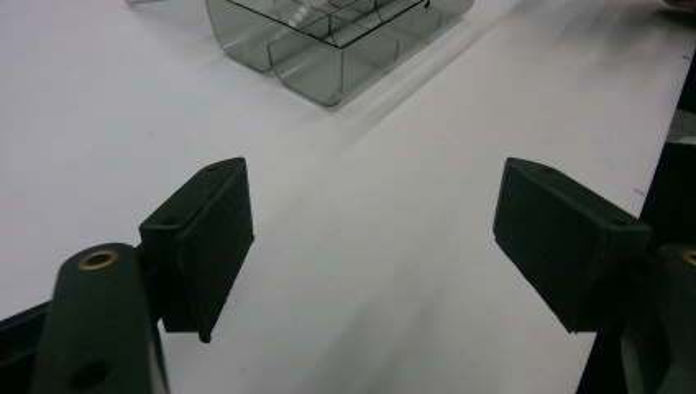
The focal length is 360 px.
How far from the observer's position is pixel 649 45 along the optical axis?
296 millimetres

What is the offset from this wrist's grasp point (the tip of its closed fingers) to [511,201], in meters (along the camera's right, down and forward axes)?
(0.037, -0.001, -0.011)

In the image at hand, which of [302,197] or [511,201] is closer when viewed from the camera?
[511,201]

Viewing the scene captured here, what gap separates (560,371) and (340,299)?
8.7cm

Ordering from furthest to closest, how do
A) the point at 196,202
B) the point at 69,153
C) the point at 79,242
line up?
1. the point at 69,153
2. the point at 79,242
3. the point at 196,202

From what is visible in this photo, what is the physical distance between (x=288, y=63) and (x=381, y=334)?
0.172 metres

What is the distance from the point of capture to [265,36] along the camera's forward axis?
22.4 centimetres

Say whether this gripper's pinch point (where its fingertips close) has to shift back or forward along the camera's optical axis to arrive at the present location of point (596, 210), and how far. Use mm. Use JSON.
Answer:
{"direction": "back", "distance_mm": 34}

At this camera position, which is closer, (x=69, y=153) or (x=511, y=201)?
(x=511, y=201)

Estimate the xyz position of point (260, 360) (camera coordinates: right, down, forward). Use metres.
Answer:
(-0.033, 0.061, 0.133)

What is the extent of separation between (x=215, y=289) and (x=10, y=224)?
0.519 ft

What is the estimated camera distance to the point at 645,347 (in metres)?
0.064

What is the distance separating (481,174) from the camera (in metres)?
0.197

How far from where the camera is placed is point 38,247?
0.535ft

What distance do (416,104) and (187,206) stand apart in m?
0.189

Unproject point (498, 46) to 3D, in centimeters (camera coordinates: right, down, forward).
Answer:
(12.3, -12.3, 29.0)

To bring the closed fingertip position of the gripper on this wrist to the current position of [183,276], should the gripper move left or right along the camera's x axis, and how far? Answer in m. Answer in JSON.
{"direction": "left", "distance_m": 0.044}

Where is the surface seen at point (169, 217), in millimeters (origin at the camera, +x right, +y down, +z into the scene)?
(-37, 4, 74)

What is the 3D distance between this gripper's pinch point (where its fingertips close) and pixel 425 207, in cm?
7.6

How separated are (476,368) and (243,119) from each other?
185mm

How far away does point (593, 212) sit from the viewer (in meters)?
0.076

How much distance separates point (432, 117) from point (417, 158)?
0.041 metres

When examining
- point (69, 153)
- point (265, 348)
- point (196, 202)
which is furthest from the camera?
point (69, 153)

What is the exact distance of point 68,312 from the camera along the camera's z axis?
57 millimetres

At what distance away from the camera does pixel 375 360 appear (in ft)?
0.440

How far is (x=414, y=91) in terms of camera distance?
248 millimetres

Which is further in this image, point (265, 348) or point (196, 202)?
point (265, 348)
